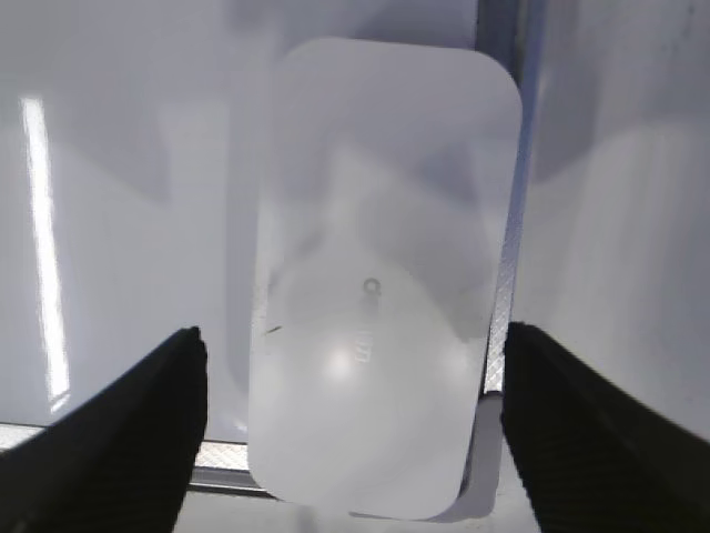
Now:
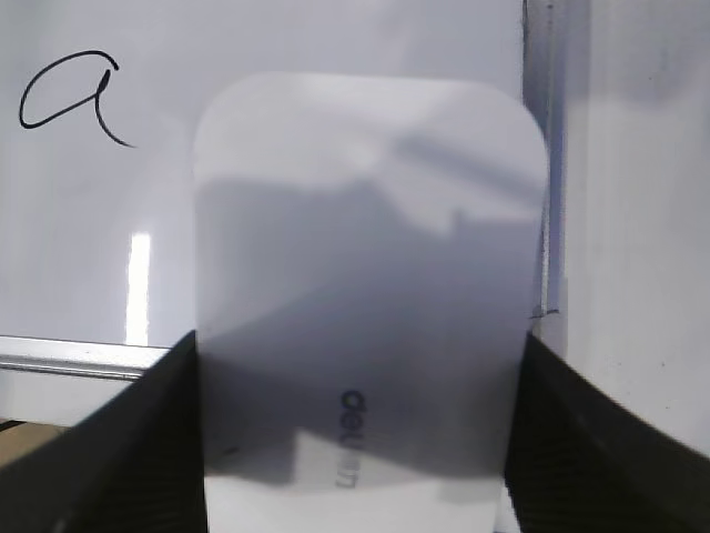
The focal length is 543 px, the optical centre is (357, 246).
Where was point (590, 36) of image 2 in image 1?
out of view
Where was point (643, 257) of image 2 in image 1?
[627, 302]
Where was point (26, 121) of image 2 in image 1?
out of view
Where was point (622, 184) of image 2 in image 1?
[612, 200]
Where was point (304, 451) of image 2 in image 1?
moved
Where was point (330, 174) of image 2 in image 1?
out of view
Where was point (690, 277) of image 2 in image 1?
[684, 330]
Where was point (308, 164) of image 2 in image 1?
out of view
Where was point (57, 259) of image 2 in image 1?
out of view
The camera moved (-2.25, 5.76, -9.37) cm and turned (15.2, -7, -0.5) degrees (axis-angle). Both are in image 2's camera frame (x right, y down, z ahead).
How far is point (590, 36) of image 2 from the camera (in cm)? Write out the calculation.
Match in image 1: out of view, so can't triangulate
Depth by eye: about 25.1 cm
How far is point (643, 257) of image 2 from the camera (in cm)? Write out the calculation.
Match in image 1: (627, 302)
Lens distortion: small
With the camera's turn undone = (627, 302) rotated by (-15.2, 7, 0.5) degrees = (738, 469)
Shift in y = 469 - 257 = 212 px
Pixels from centre = 469 - 246 = 223 px
Depth = (focal length * move down - pixels from centre * move ahead) / shift = (543 * 5.76 - 223 * (-9.37)) / 212 = (3127.68 - (-2089.51)) / 212 = 5217.19 / 212 = 24.6 cm
